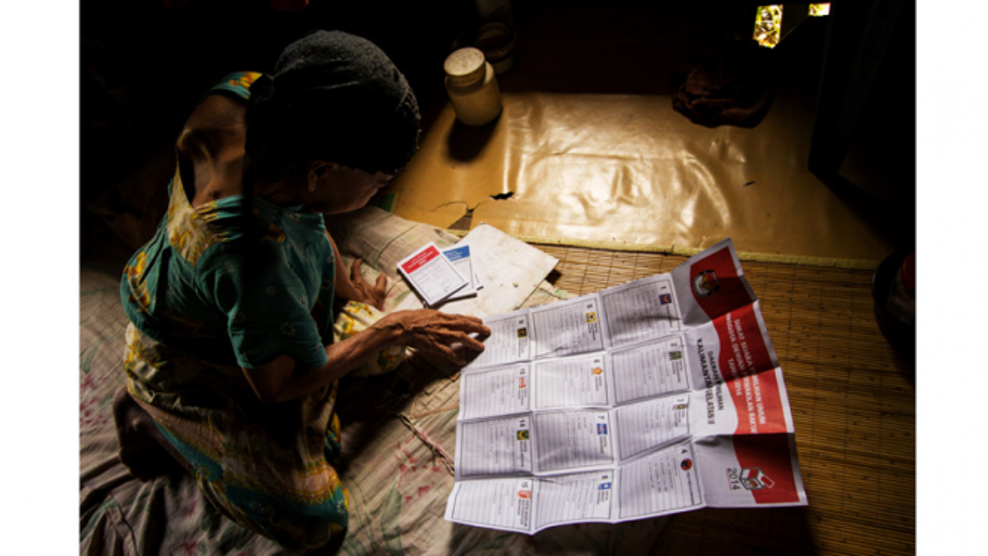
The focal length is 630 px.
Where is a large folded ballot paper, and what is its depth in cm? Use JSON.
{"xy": [627, 406], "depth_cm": 131.1}
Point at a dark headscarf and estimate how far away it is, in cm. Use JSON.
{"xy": [332, 107], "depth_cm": 92.1}
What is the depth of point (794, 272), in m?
1.537
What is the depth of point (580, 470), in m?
1.268
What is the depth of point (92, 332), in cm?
174.5
